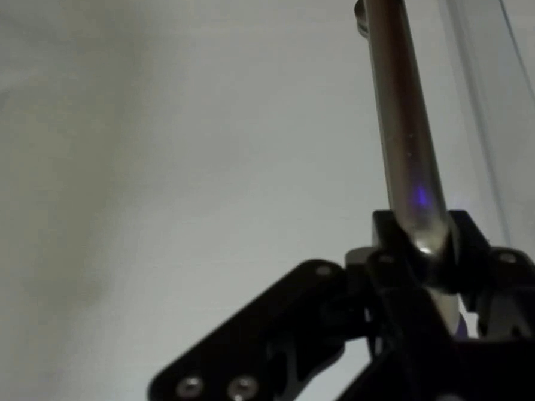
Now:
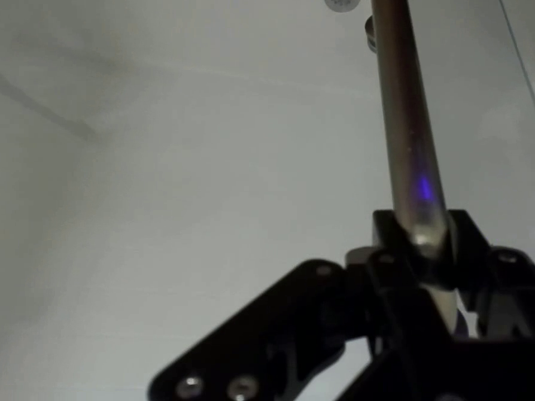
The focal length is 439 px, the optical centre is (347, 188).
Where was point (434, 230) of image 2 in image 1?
moved
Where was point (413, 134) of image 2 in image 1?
moved
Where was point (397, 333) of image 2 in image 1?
on the gripper
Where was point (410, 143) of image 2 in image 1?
moved
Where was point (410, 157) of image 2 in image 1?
moved
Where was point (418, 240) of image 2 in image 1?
moved
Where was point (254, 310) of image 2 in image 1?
on the gripper
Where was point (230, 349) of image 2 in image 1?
on the gripper
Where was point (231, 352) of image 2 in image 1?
on the gripper
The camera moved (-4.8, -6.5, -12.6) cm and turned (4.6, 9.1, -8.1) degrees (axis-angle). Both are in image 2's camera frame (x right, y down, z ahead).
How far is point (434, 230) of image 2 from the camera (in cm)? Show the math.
In image 1: it moved, so can't triangulate
Depth by eye ≈ 14.2 cm
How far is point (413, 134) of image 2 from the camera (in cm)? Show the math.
In image 1: it moved, so can't triangulate
Depth by eye ≈ 15.1 cm
